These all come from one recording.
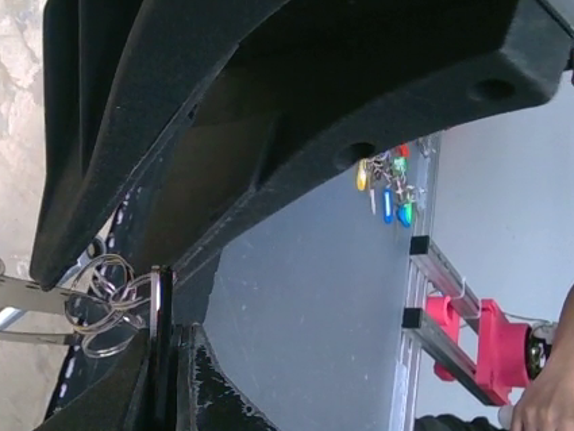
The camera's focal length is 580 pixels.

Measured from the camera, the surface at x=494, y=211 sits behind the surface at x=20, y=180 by 220.0 cm.
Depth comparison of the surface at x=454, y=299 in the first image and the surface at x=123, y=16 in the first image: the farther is the surface at x=454, y=299 in the first image.
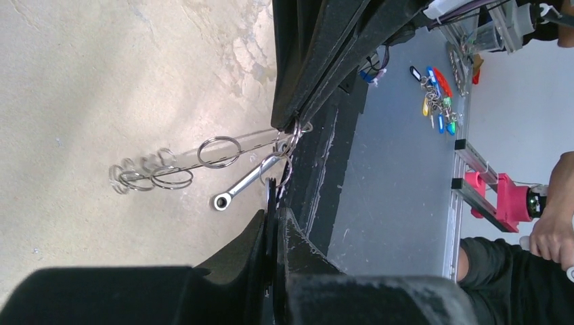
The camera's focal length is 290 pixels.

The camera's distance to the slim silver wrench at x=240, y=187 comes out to 35.6 cm.
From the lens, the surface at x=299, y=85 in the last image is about 12.9 cm away.
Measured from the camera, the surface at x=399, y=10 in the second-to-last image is 12.2 cm away.
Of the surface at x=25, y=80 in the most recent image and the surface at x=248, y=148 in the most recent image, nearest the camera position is the surface at x=25, y=80 in the most recent image.
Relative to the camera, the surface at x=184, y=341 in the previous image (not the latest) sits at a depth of 12.7 cm.
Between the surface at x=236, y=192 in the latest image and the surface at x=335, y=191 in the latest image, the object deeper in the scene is the surface at x=335, y=191 in the latest image.
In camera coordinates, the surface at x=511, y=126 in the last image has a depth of 211.8 cm.
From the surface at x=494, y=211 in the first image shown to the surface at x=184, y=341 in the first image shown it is 256.8 cm.
